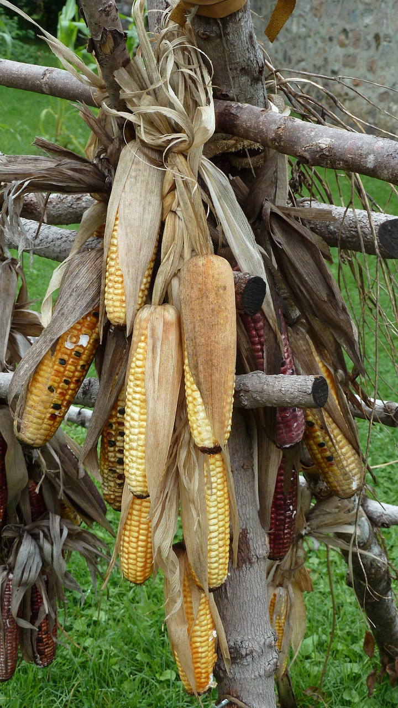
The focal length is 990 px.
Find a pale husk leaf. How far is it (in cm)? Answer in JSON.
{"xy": [135, 218], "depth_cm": 94.7}
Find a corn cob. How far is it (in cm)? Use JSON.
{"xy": [204, 358], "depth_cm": 90.0}
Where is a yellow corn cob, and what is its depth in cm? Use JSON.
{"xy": [136, 421], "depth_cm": 92.6}
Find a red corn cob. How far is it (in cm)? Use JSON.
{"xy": [287, 415], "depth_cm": 99.9}
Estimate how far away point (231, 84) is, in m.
1.00
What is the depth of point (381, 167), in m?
0.84
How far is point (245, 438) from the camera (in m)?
1.07
